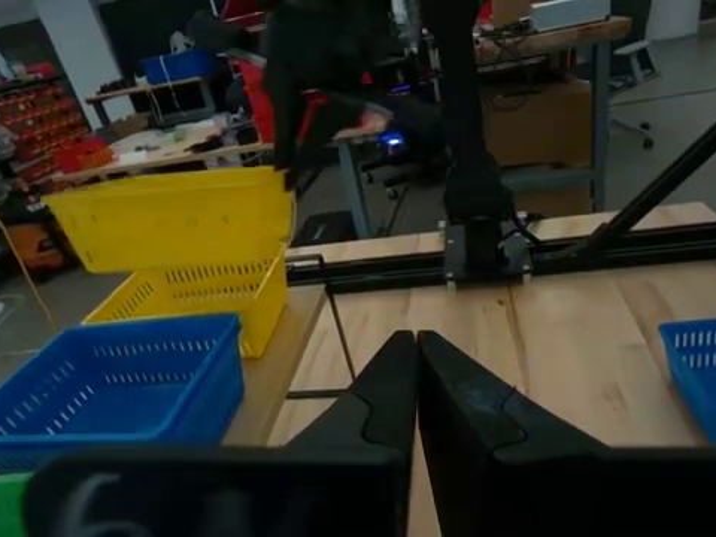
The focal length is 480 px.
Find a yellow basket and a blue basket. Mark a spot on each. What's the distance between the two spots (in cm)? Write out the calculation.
Yellow basket: pixel (163, 221), depth ≈ 35.6 cm
Blue basket: pixel (133, 381), depth ≈ 36.7 cm
Difference across the image ≈ 12.4 cm
Depth difference = 36.7 − 35.6 = 1.1 cm
Distance = √(difference across the image² + depth difference²) = √(12.4² + 1.1²) = 12.4 cm
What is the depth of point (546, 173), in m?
2.445
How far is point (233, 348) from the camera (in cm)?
33.7
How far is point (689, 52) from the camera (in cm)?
499.0
